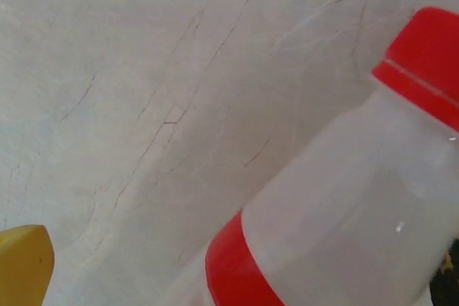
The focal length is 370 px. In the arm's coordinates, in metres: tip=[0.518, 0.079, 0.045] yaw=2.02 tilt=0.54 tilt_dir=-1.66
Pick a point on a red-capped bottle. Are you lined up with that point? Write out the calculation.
Red-capped bottle: at (366, 198)
Spot straight below the gripper: (235, 243)
Error right in the picture ≈ 0.030 m
Error up in the picture ≈ 0.018 m
Picture right, in the arm's axes = (cos(yaw), sin(yaw)) = (cos(2.02), sin(2.02)) = (-0.434, 0.901)
Picture up, in the arm's axes = (-sin(yaw), cos(yaw)) = (-0.901, -0.434)
Move = error right × picture right + error up × picture up = 0.030 × (-0.434, 0.901) + 0.018 × (-0.901, -0.434) = (-0.029, 0.019) m
Goal = tip + move = (0.518, 0.079) + (-0.029, 0.019) = (0.489, 0.098) m
Distance to move = √((-0.029)² + 0.019²) = 0.035 m
Lined up (within 0.02 m)? 0.035 ≥ 0.02, so no
